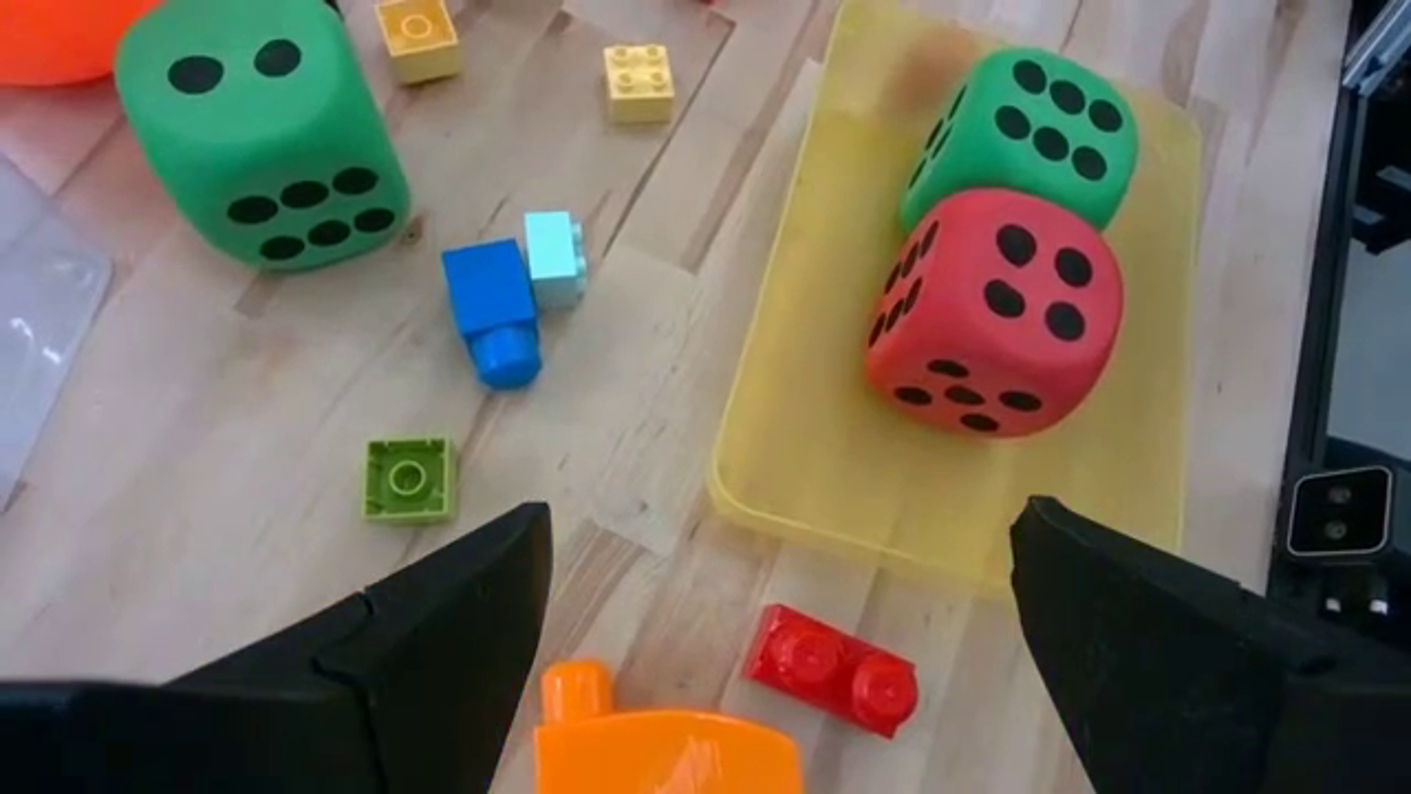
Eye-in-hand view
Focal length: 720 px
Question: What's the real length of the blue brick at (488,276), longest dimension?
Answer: 6.1 centimetres.

